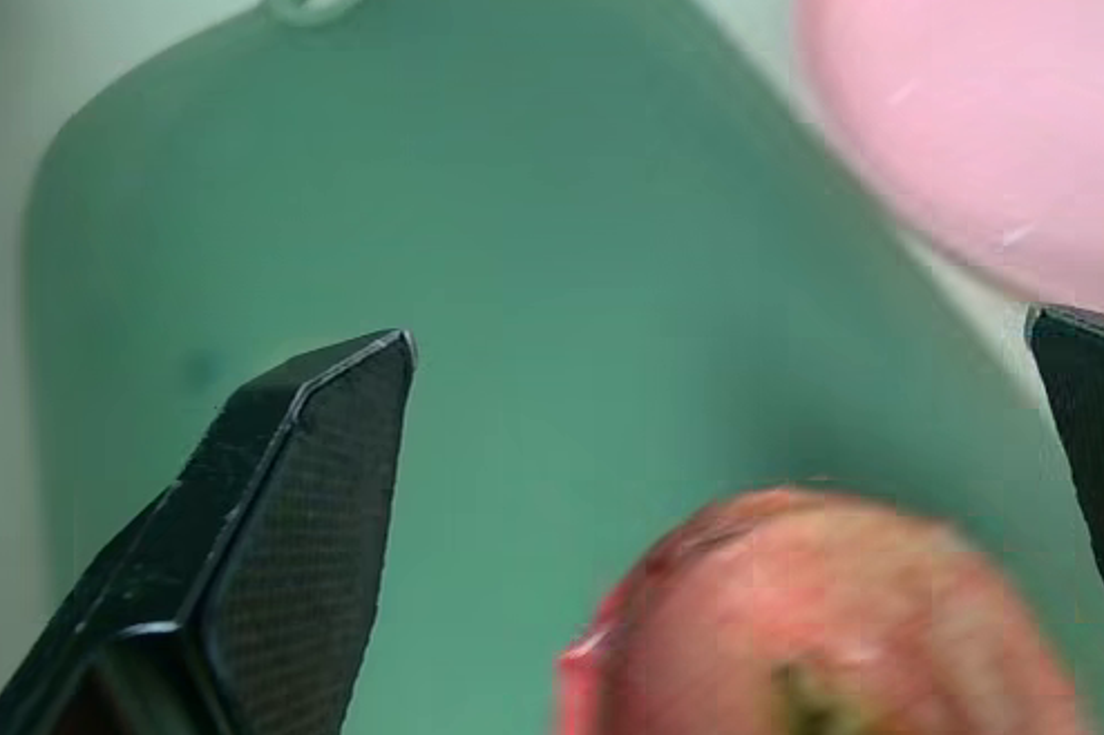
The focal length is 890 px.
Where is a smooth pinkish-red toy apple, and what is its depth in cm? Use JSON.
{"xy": [812, 669], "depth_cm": 11.5}
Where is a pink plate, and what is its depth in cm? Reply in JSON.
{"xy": [1080, 34], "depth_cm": 25.8}
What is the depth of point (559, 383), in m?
0.208
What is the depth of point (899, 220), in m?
0.230
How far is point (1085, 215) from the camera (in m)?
0.220
